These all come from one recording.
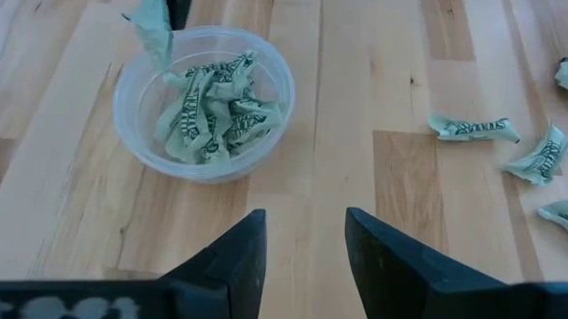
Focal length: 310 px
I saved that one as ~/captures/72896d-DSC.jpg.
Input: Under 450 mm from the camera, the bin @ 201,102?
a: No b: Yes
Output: b
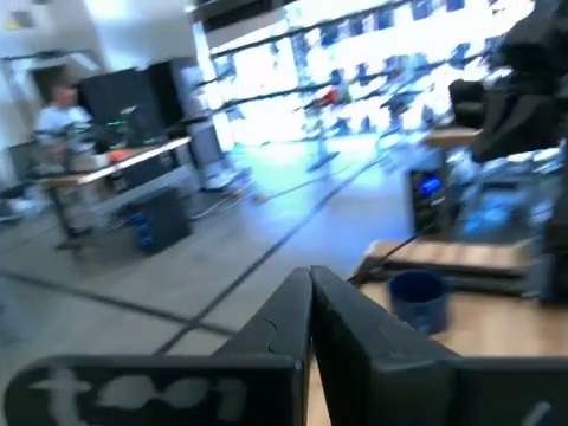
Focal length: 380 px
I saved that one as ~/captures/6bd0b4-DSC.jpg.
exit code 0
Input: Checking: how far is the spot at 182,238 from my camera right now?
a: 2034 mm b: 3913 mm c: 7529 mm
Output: b
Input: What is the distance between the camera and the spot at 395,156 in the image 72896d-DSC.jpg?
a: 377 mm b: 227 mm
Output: b
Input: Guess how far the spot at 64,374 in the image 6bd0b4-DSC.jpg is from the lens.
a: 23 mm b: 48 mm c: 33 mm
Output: c
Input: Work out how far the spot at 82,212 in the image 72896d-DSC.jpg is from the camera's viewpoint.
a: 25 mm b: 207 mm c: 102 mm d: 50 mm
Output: b
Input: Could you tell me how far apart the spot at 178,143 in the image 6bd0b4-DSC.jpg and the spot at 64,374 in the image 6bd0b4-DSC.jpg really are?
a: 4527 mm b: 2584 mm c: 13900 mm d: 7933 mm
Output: a
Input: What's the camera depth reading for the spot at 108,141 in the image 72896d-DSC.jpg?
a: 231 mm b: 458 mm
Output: a
